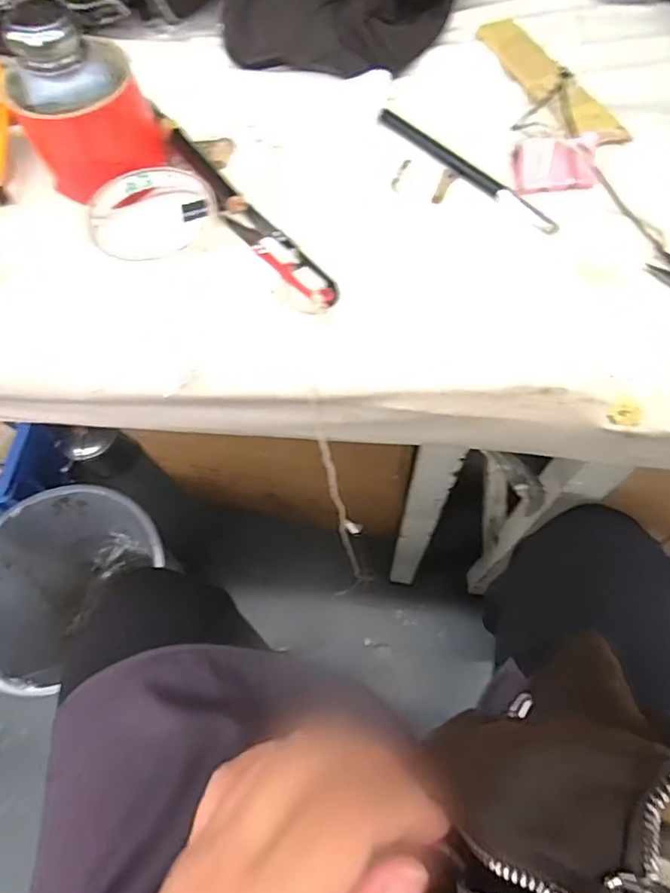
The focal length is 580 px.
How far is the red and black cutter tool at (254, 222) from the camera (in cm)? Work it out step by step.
Edge pixels: (152, 109), (339, 297)
Actual size parallel to the image plane ~ 17.4 cm
Size in the image = sqrt((339 - 152)**2 + (297 - 109)**2) = 265 px
Depth = focal length * actual size / size in the image = 580 * 17.4 / 265 = 38.1 cm
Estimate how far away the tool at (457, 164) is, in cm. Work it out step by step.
Edge pixels: (380, 113), (556, 232)
Actual size parallel to the image plane ~ 14.4 cm
Size in the image = sqrt((556 - 380)**2 + (232 - 113)**2) = 212 px
Depth = focal length * actual size / size in the image = 580 * 14.4 / 212 = 39.4 cm
